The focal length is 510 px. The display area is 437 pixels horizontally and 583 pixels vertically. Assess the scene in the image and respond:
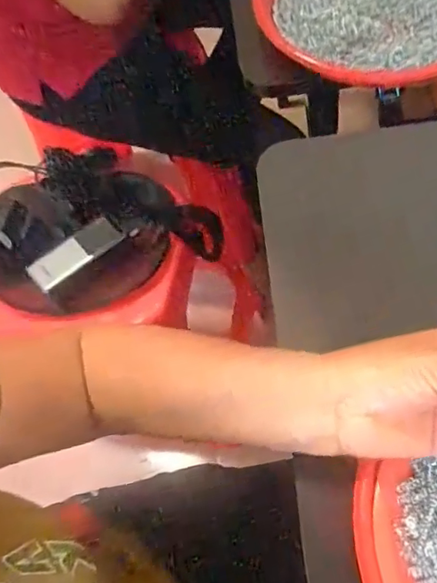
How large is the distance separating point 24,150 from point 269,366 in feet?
2.021

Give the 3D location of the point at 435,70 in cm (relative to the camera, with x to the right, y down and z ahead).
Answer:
(20.5, -20.4, 44.1)

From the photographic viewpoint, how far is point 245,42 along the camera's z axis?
497mm

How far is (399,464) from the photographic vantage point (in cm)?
28.3

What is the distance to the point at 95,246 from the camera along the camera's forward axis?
29.83 inches

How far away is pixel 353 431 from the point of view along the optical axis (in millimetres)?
250

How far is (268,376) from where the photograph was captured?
0.900 ft

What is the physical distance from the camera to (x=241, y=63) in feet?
1.674

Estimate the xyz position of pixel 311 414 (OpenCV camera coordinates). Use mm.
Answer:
(53, 65, 261)

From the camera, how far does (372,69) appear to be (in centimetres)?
46.0

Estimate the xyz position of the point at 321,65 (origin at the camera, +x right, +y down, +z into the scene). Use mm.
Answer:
(104, -212, 475)

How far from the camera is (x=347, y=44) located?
1.587ft

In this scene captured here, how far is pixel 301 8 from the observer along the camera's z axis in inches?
20.38
